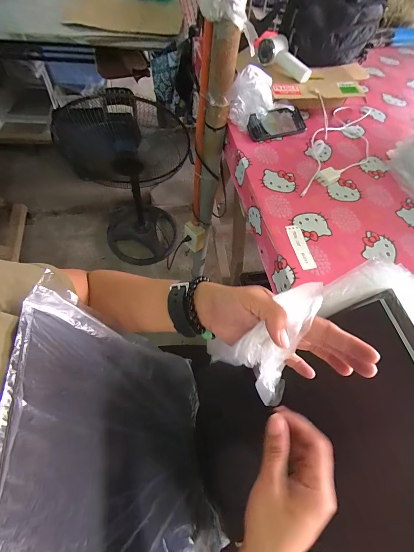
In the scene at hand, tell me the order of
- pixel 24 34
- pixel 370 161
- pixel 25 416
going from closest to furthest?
1. pixel 25 416
2. pixel 370 161
3. pixel 24 34

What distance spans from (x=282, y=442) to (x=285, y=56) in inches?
35.63

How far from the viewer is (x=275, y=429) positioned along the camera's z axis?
0.240 m

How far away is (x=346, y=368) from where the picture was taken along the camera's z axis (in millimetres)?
240

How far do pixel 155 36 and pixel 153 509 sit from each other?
1657 mm

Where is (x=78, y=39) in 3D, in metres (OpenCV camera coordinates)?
(-0.578, -1.065, 1.167)

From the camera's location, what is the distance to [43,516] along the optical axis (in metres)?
0.181

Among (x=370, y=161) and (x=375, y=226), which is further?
(x=370, y=161)

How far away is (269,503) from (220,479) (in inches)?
27.17

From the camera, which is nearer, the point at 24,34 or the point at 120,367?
the point at 120,367

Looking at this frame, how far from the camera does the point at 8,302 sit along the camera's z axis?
0.223 meters

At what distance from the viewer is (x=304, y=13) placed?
2.138ft

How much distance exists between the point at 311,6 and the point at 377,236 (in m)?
0.604

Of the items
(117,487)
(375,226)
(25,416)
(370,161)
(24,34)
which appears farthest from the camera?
(24,34)

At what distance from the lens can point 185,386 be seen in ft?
1.588

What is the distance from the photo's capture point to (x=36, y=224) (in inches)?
60.35

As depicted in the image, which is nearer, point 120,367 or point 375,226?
point 120,367

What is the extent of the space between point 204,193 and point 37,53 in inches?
44.61

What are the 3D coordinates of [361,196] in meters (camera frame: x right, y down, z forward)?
(0.364, -0.187, 0.613)

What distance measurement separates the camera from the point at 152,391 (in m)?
0.363

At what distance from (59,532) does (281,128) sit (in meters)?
0.847

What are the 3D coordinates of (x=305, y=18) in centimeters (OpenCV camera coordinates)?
(25.0, -65.3, 65.9)

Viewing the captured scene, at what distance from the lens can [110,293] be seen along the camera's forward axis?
0.327 m
